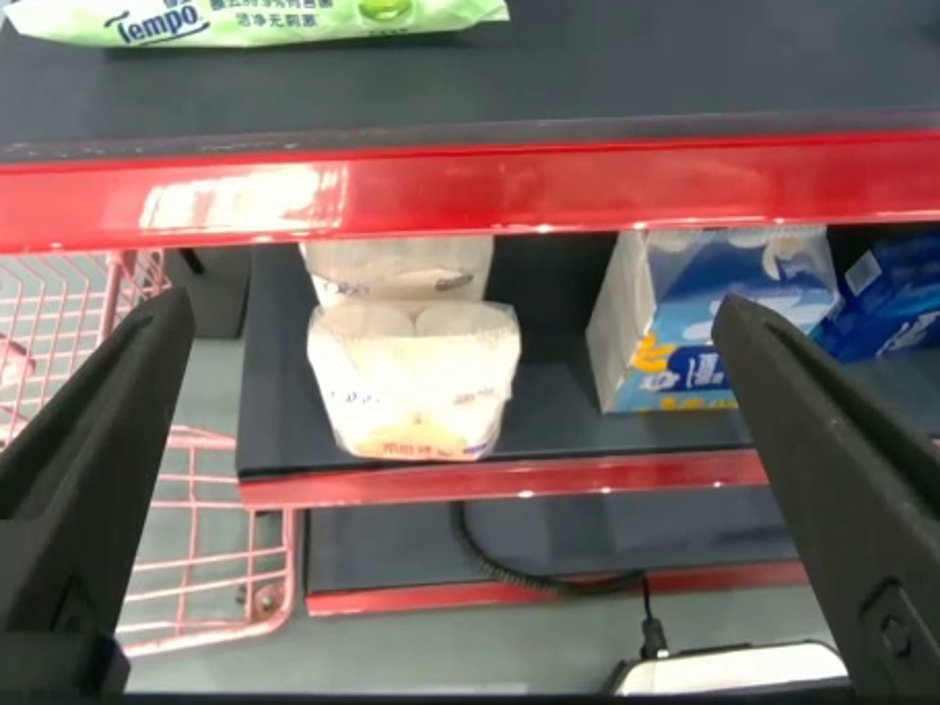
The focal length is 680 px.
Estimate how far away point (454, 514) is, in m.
1.017
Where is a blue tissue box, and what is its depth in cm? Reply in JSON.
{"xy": [928, 273], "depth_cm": 53.6}
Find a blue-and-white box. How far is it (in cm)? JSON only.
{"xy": [677, 271], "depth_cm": 48.6}
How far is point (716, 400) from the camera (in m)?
0.631
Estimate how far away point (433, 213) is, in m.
0.279
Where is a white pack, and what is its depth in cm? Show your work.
Pixel: (415, 363)
Edge pixels: (317, 379), (509, 382)
Span in pixels = sqrt((509 - 317)^2 + (382 - 379)^2) = 192 px
Actual span ≈ 14.7 cm
Depth = focal length * actual span / span in pixels = 680 * 14.7 / 192 = 52.1 cm
